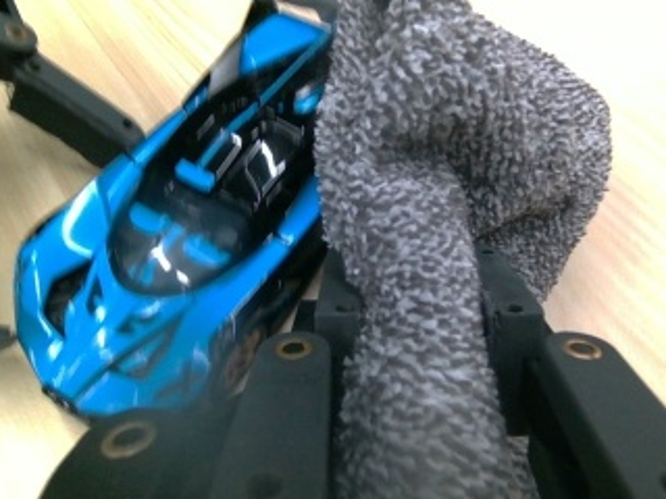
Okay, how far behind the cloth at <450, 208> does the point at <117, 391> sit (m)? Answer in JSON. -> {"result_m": 0.026}
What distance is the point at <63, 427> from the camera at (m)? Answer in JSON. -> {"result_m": 0.128}
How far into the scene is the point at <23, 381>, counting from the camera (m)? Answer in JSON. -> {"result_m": 0.134}
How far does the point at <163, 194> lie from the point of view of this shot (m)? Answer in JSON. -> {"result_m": 0.125}
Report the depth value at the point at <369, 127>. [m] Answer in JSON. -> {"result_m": 0.081}
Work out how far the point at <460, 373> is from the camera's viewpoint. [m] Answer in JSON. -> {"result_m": 0.068}
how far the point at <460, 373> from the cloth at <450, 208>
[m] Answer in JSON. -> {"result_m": 0.030}
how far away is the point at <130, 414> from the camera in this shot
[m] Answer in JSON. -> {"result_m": 0.063}
